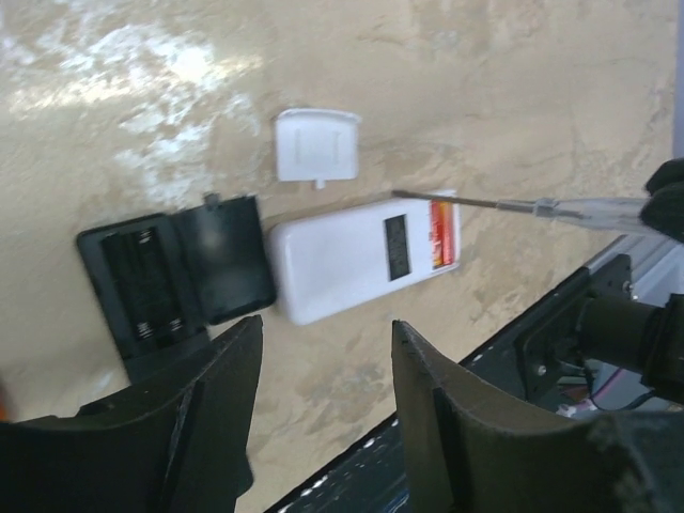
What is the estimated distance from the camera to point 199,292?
19.0 centimetres

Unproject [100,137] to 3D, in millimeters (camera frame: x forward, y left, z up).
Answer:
(166, 100, 49)

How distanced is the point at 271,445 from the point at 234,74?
0.197 metres

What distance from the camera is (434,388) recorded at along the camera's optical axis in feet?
0.283

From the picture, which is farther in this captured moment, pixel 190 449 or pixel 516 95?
pixel 516 95

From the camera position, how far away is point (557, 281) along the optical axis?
392 mm

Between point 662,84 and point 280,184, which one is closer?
point 280,184

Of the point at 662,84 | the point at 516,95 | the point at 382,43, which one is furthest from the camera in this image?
the point at 662,84

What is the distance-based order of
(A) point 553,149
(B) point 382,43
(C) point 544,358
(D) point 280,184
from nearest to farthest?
1. (D) point 280,184
2. (B) point 382,43
3. (A) point 553,149
4. (C) point 544,358

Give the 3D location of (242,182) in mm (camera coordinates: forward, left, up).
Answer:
(202, 52, 38)

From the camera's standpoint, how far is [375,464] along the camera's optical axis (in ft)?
0.929

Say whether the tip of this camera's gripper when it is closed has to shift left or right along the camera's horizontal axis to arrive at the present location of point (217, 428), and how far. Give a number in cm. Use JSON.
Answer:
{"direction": "left", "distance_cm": 2.2}

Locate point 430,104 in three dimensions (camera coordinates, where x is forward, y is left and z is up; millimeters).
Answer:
(263, -52, 99)

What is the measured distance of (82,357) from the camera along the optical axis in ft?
0.574

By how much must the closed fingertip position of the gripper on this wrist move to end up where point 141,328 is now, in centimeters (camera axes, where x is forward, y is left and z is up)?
(3.0, 8.1, -0.5)

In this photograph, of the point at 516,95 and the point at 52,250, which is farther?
the point at 516,95

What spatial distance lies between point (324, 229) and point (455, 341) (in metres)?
0.161

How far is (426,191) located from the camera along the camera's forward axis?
274 mm

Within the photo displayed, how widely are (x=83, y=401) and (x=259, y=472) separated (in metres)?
0.105

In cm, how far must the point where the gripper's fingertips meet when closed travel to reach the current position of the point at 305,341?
9.5

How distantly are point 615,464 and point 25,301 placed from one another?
0.195m

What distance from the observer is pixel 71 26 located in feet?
0.508

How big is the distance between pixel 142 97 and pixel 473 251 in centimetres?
23.6

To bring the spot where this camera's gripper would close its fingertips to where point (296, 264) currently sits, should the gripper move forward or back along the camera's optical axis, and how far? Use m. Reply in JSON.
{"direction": "forward", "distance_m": 0.059}

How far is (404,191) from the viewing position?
26.3 cm

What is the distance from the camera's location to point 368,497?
28.3cm

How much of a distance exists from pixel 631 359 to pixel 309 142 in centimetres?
33.0
